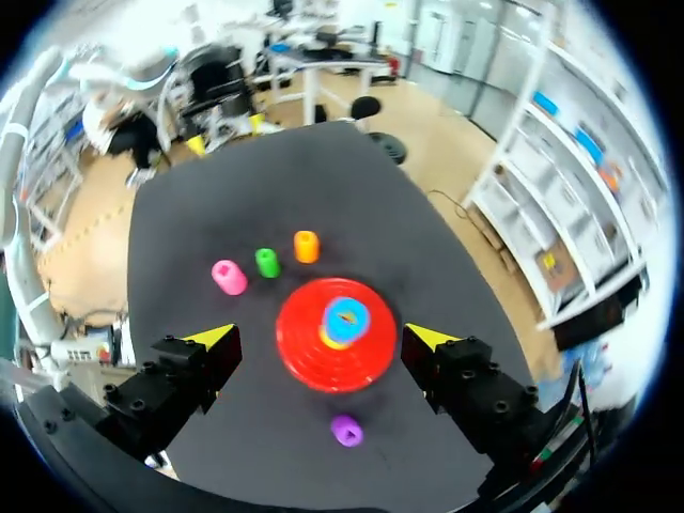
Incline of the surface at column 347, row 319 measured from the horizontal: 15 deg
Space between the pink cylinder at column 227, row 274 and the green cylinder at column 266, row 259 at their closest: 23 millimetres
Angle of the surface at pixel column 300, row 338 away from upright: 87 deg
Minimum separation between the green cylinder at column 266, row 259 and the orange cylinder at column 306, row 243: 33 millimetres
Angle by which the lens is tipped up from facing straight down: 29 deg
